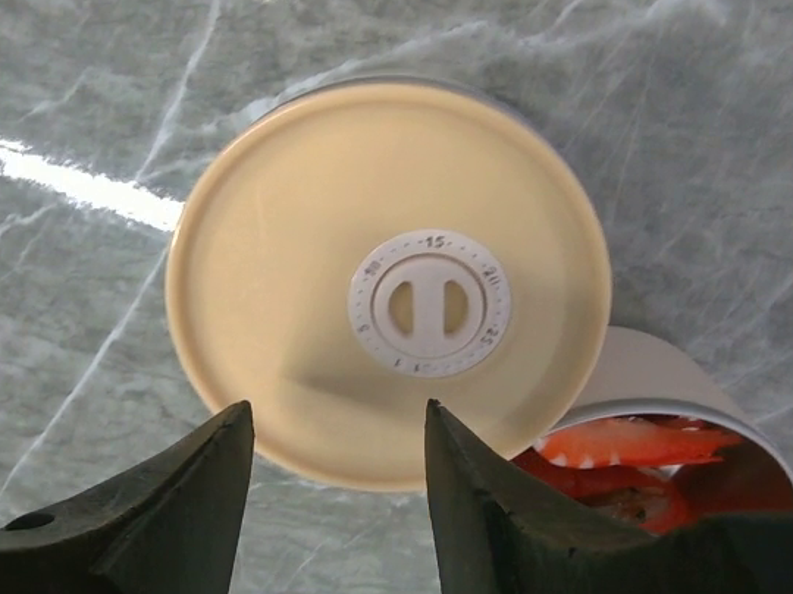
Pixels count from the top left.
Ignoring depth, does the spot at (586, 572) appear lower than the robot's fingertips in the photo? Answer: yes
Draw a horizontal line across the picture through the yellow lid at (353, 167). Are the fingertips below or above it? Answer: below
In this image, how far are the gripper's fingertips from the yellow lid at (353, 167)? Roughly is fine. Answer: around 62 mm
